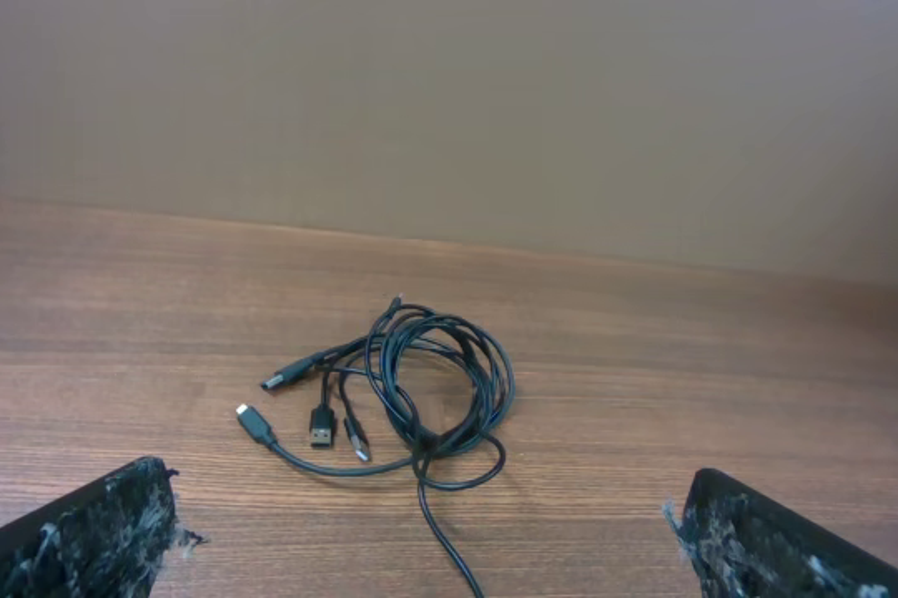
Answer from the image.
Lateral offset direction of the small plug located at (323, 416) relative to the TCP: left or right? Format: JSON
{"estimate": "left"}
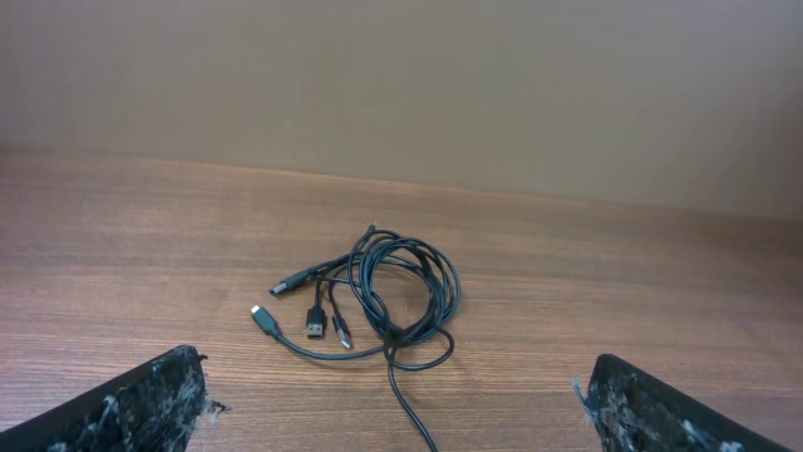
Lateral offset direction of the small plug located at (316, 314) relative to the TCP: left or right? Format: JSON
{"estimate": "left"}
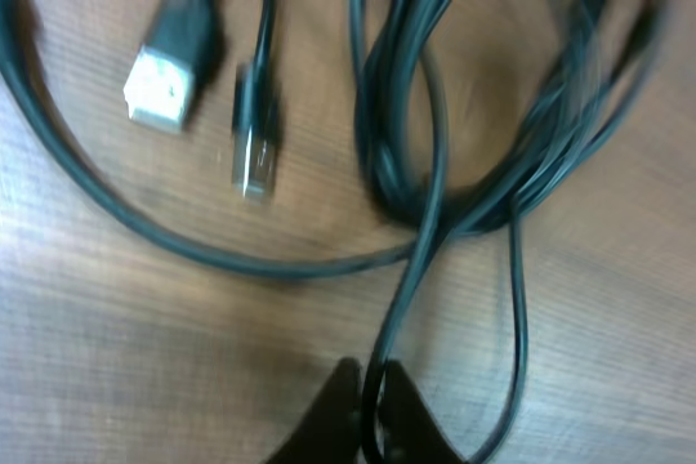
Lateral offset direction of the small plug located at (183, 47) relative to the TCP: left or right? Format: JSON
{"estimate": "left"}
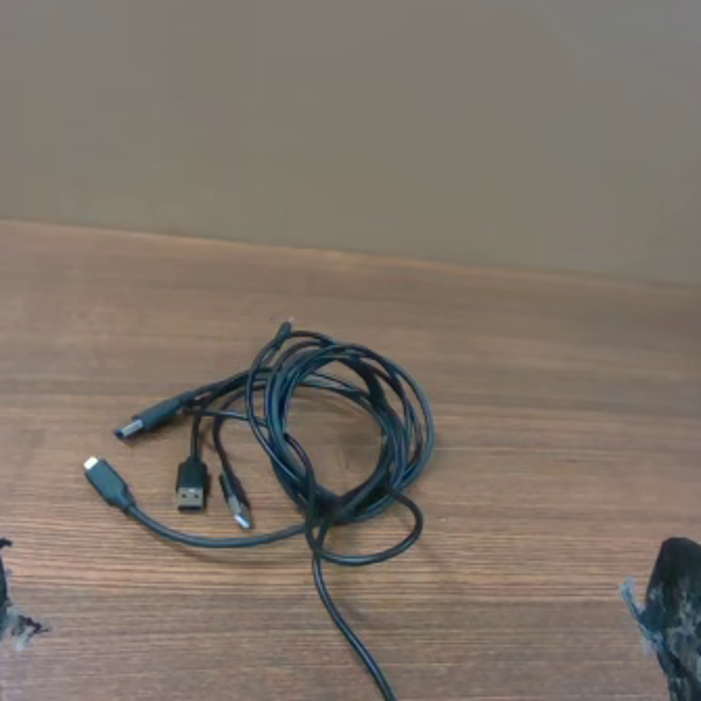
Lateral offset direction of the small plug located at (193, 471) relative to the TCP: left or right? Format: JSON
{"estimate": "left"}
